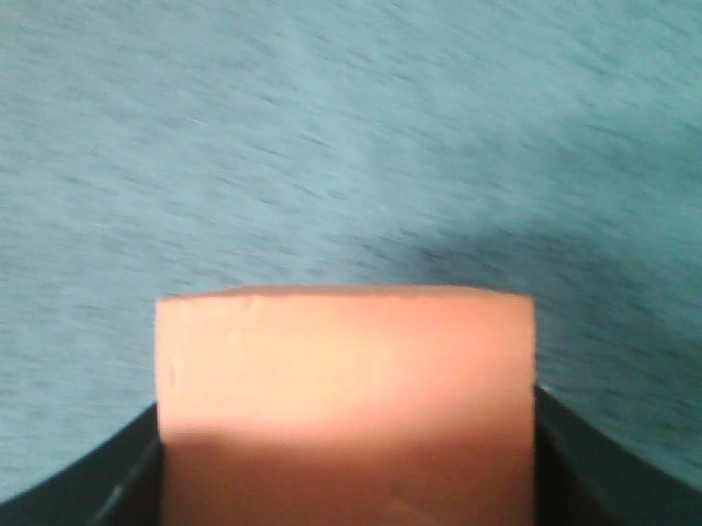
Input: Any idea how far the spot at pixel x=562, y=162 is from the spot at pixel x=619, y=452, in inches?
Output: The distance is about 6.4 in.
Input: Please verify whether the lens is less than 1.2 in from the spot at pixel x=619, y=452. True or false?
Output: False
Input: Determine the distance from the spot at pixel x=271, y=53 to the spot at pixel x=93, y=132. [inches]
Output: About 3.7 in, straight-line.
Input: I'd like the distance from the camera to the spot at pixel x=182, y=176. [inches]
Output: Close to 9.7 in.
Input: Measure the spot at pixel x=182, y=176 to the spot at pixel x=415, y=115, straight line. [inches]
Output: I'd say 4.2 in.
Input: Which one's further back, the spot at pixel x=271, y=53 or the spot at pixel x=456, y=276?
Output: The spot at pixel x=271, y=53 sits farther back.
